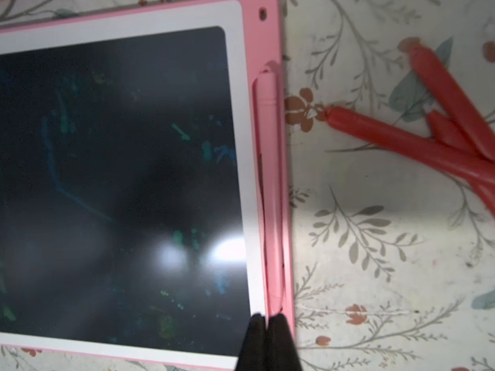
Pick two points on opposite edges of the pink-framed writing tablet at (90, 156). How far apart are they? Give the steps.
Real span ≈ 19.1 cm
Endpoints: (84, 16), (100, 355)
Span in the image = √((100 - 84)² + (355 - 16)²) = 339 px
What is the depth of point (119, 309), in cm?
16.6
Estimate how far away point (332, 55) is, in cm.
11.6
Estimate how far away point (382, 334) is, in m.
0.143
